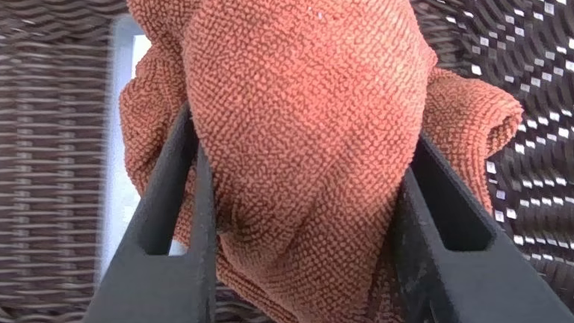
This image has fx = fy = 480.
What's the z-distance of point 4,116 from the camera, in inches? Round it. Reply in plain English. Point 4,116 is at a depth of 9 in.
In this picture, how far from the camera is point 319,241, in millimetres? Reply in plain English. Point 319,241 is at a depth of 98 mm.
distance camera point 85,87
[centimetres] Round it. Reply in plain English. Seen from the camera, point 85,87 lies at a depth of 22 cm.
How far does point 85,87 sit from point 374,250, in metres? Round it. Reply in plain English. Taking depth into account, point 374,250 and point 85,87 are 0.17 m apart.
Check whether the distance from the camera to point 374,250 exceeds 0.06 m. Yes
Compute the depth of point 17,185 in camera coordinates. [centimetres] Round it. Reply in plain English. The estimated depth of point 17,185 from the camera is 22 cm.
